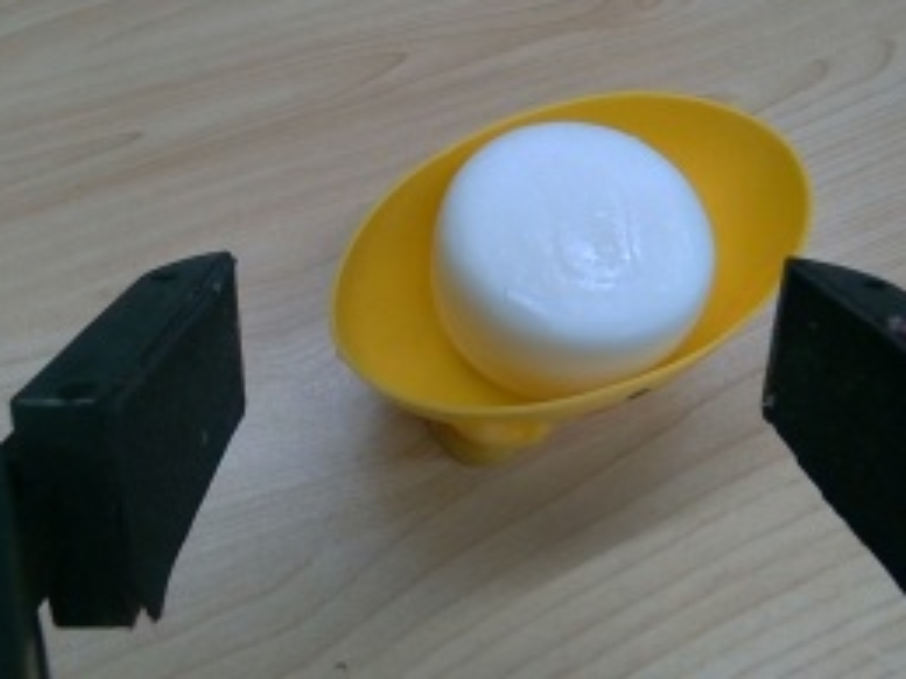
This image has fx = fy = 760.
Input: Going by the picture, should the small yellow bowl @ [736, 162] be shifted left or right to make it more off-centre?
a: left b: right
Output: b
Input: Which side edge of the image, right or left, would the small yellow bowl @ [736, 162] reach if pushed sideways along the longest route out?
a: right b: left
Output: b
